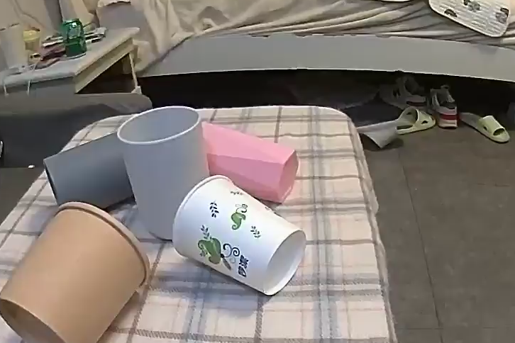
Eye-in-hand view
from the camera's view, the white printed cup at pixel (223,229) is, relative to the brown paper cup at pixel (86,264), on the right.
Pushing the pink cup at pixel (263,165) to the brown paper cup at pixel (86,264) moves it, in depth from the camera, closer
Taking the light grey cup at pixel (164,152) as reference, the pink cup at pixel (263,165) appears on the right side in the photo.
